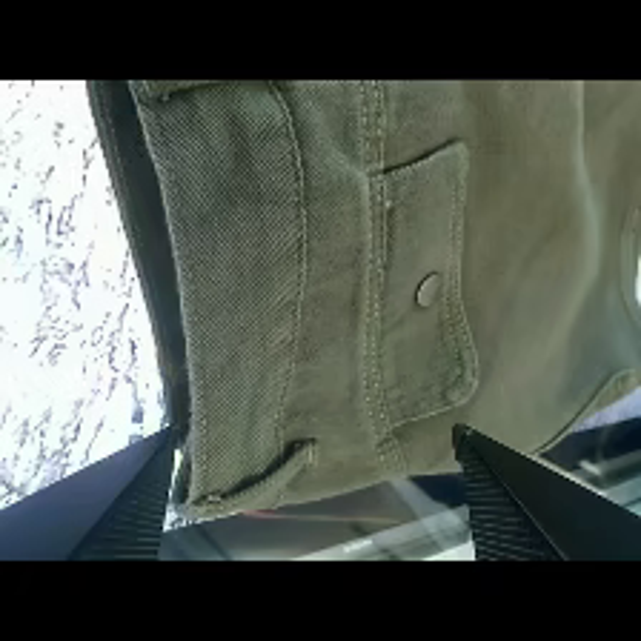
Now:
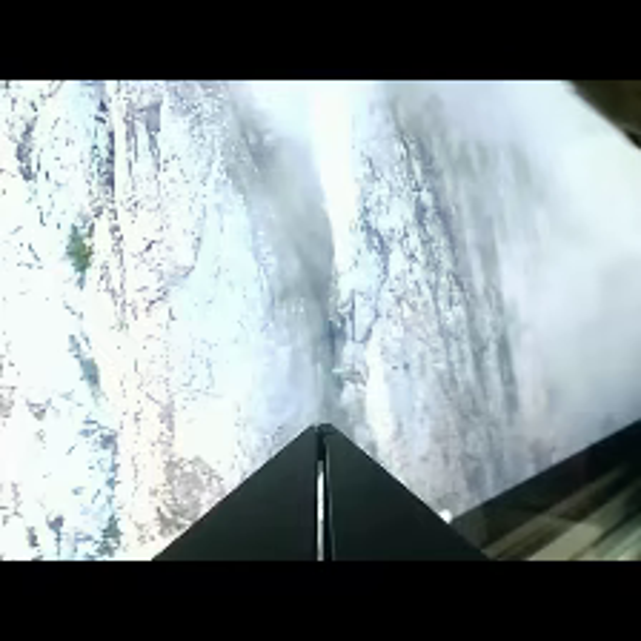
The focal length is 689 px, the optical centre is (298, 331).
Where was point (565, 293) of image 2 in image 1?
out of view
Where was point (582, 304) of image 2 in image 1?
out of view
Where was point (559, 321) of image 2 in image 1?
out of view
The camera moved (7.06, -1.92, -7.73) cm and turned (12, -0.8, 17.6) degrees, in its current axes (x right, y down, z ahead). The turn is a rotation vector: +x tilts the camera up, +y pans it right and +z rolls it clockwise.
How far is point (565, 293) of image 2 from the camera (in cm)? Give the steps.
Same point in image 1: out of view, so can't triangulate
Estimated depth ≈ 61.8 cm
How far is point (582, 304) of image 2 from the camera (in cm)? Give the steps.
Same point in image 1: out of view, so can't triangulate
Estimated depth ≈ 63.5 cm
